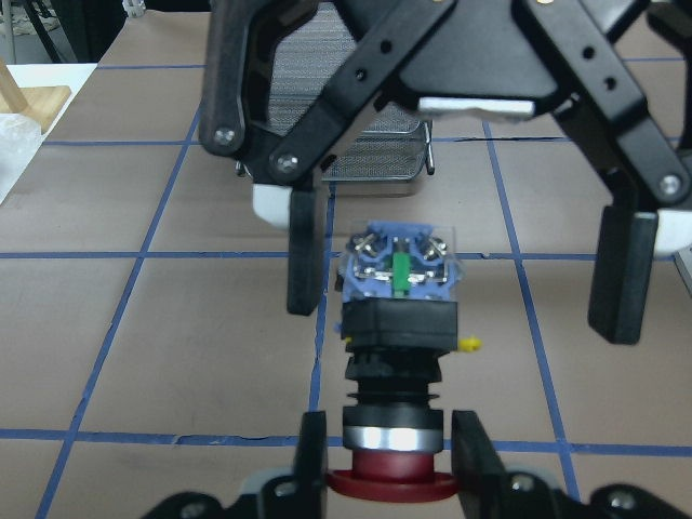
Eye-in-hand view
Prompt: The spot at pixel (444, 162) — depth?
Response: 74.9 centimeters

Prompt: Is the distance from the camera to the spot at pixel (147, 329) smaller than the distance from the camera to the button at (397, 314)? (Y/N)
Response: N

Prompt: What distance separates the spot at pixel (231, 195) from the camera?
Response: 71.5 centimeters

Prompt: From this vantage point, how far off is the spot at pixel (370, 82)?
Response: 12.9 centimeters

